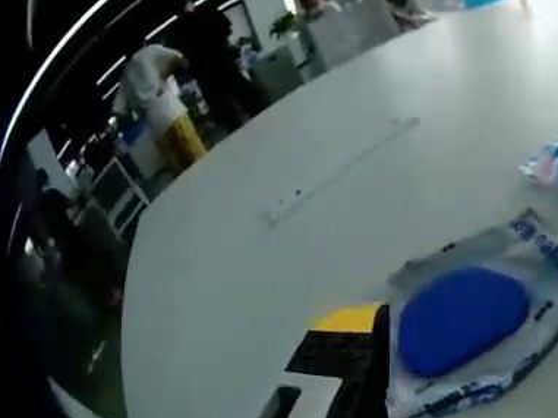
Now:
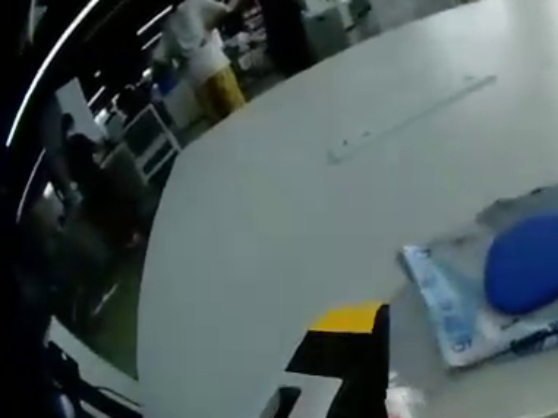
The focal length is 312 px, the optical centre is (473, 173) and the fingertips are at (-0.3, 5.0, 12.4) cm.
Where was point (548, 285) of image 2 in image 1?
[461, 346]
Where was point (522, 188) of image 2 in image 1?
[434, 245]
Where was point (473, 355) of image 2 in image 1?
out of view
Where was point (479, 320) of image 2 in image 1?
[395, 384]
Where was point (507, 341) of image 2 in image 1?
[421, 404]
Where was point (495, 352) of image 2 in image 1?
[410, 415]
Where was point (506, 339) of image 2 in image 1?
[420, 403]
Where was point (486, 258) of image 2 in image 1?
[399, 323]
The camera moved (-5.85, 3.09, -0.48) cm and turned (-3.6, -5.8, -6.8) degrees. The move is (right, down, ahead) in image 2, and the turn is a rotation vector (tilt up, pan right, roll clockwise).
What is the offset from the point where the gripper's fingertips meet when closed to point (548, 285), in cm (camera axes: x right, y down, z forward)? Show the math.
In image 1: (461, 346)
Lens distortion: too large to triangulate
Depth ~ 21.5 cm
Right of the camera ~ 5.5 cm
Down from the camera ~ 8.2 cm
From the fingertips = (right, down, depth) - fingertips = (5.5, 8.2, 21.5) - (-0.3, 5.0, 12.4) = (5.8, 3.2, 9.1) cm
Between the fingers? no
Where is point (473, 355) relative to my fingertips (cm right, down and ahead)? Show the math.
In image 1: out of view, so can't triangulate
Depth ~ 18.2 cm
Right of the camera ~ 0.0 cm
Down from the camera ~ 12.1 cm
From the fingertips = (right, down, depth) - fingertips = (0.0, 12.1, 18.2) - (-0.3, 5.0, 12.4) = (0.3, 7.1, 5.8) cm
Between the fingers? no
